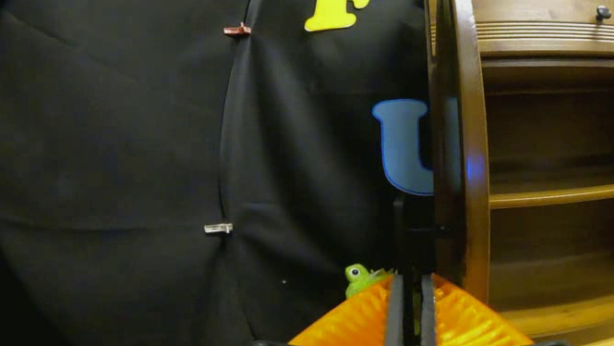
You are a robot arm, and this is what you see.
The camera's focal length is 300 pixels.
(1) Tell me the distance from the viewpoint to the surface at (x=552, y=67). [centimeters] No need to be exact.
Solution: 29
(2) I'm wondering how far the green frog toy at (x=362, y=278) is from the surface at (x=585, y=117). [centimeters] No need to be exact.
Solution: 74
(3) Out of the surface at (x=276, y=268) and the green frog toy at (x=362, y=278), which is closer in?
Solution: green frog toy at (x=362, y=278)
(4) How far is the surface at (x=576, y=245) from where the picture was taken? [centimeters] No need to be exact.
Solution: 55
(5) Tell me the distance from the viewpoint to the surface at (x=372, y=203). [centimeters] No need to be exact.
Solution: 86
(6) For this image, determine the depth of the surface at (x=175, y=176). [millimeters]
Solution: 768
